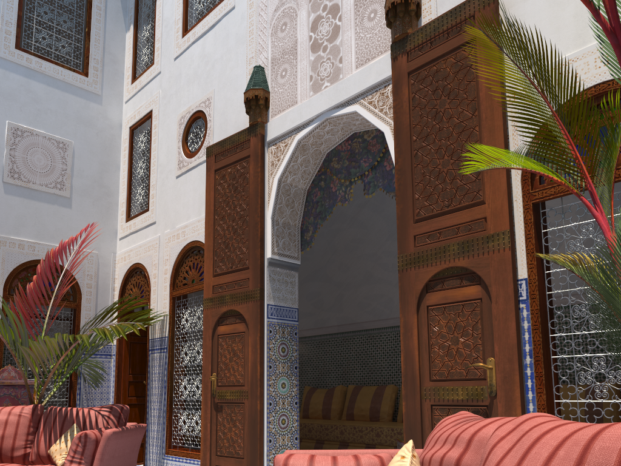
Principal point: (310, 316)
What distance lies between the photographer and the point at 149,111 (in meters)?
4.92

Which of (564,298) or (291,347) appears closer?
(291,347)

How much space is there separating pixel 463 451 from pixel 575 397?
3.24 metres

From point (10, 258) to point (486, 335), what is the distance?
4.01 m

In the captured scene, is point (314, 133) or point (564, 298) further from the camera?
point (564, 298)

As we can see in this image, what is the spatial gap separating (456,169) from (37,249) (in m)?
3.77

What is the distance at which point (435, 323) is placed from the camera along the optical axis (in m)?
2.44

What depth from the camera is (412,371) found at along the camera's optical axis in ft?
8.17

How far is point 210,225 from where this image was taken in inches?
149

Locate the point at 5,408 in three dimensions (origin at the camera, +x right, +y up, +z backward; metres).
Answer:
(-1.92, -0.57, -3.35)

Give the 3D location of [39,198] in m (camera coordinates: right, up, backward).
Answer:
(-2.40, 1.05, -4.70)

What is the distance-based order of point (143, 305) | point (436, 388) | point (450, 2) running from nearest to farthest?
point (436, 388), point (450, 2), point (143, 305)

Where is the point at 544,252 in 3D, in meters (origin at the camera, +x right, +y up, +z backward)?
(0.96, 0.27, -2.18)

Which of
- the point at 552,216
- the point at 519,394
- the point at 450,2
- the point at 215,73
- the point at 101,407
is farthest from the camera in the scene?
the point at 552,216

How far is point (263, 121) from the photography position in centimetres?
356

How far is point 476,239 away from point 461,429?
125 centimetres

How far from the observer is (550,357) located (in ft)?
7.16

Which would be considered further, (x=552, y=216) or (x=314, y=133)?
(x=552, y=216)

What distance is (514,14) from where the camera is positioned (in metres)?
2.36

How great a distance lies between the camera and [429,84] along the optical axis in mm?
2577

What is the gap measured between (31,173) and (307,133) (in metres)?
2.80

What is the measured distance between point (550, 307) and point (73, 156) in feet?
14.7

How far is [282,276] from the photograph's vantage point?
353 cm
